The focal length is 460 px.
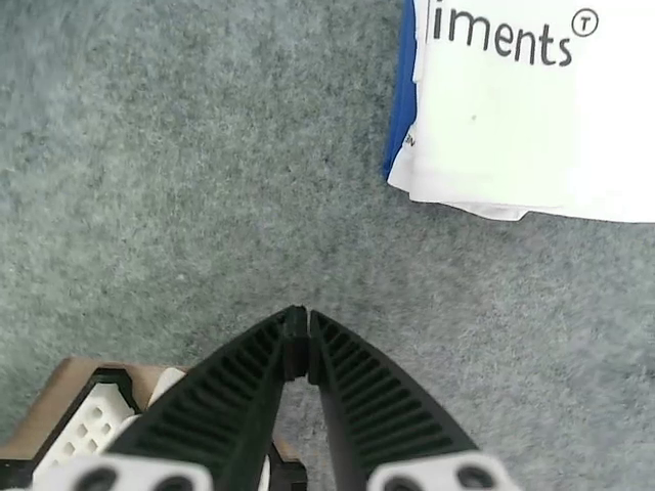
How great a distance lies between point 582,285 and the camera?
0.263m

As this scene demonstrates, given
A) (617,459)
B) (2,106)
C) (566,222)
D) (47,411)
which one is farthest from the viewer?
(617,459)

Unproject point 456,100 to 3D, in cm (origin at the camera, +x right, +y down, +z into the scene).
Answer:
(4.9, -6.0, 19.2)

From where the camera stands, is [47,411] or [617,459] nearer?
[47,411]

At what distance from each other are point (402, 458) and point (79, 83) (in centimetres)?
20.3

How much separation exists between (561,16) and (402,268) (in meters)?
0.136

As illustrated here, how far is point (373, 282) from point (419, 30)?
0.395 ft

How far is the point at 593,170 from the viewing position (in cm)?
20.9

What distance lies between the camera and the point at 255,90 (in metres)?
0.212

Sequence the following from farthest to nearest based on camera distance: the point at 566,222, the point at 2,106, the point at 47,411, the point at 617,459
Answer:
the point at 617,459
the point at 566,222
the point at 47,411
the point at 2,106

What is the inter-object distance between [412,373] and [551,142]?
5.37 inches

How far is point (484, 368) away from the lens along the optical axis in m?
0.262

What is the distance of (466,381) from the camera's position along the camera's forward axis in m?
0.261

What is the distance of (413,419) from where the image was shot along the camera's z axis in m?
0.090

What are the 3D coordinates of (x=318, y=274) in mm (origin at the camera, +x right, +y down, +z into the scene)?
(-10, 15, 234)

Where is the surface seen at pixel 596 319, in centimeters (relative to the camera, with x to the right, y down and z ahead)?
(15.0, 4.3, 26.9)

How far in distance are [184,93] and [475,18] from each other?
128 mm

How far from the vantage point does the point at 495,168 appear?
198 mm

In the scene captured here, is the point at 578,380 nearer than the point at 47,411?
No

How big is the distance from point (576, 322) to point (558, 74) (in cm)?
14.1

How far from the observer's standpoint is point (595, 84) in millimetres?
208

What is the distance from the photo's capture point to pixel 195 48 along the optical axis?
0.205 meters

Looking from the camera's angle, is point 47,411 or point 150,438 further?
point 47,411
